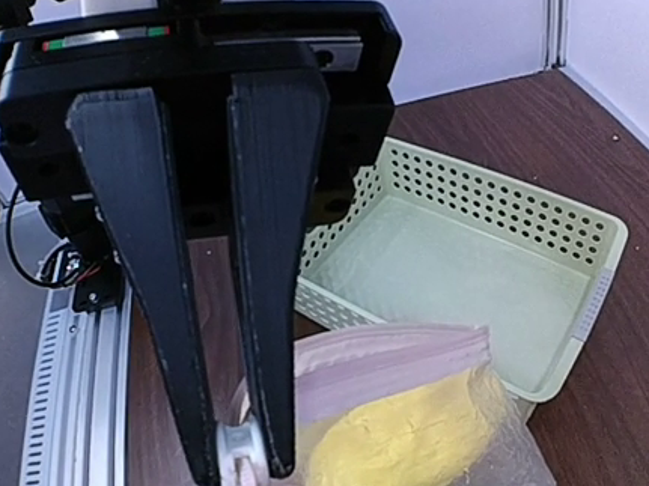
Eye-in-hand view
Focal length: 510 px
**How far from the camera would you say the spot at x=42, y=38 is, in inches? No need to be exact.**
4 inches

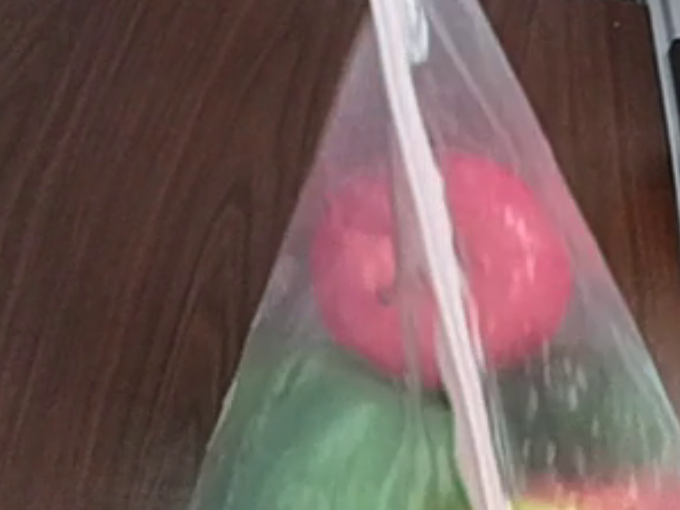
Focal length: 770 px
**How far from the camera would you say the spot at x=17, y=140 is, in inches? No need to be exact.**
20 inches

